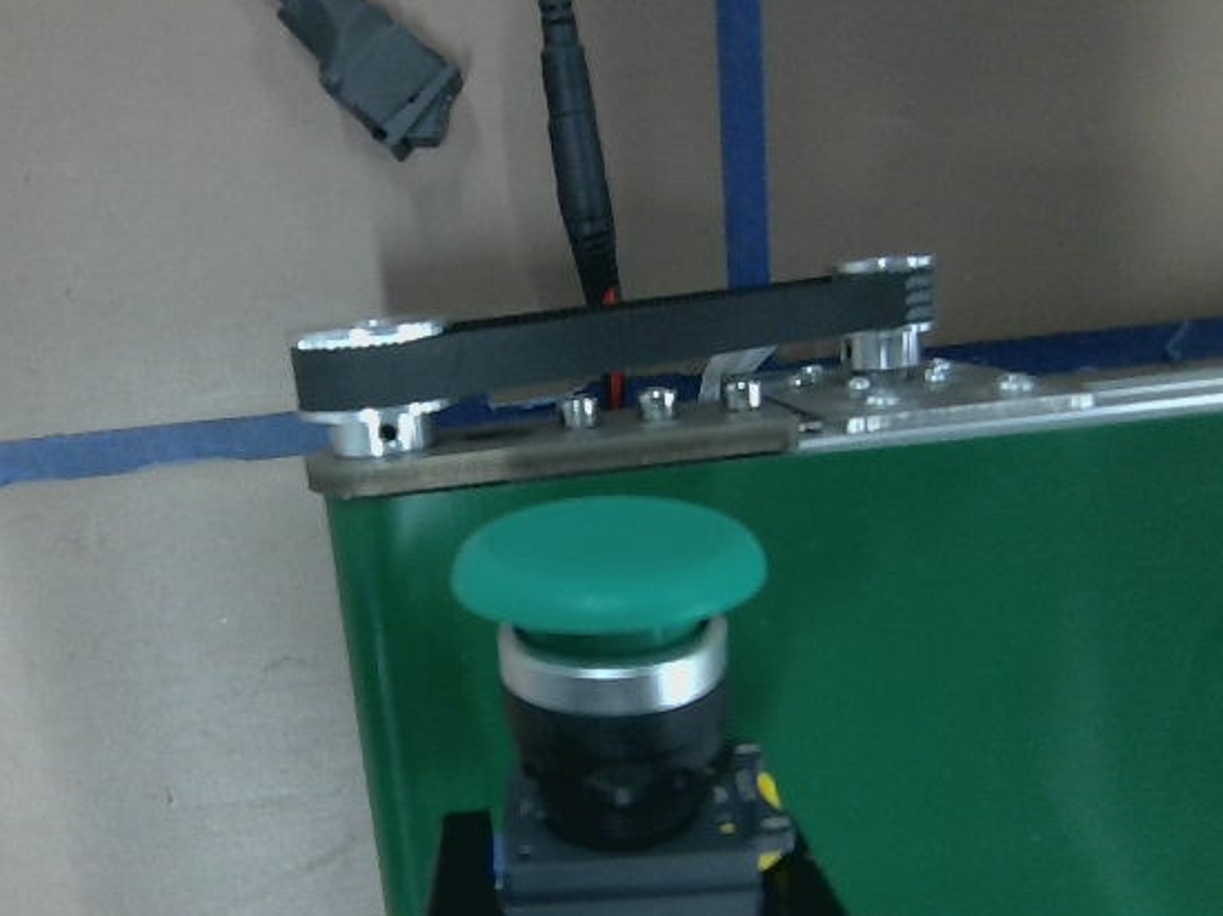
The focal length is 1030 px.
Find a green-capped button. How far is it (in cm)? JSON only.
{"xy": [614, 572], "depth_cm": 13.3}
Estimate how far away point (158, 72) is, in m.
0.21
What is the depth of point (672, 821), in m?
0.13
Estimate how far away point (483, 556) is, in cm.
14.0
